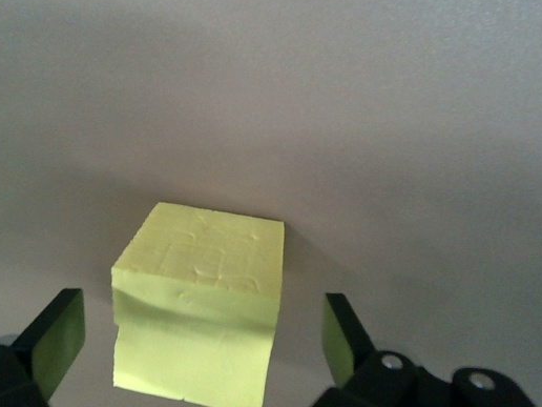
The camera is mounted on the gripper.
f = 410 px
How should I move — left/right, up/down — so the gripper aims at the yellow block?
1 millimetre to the left and 20 millimetres up.
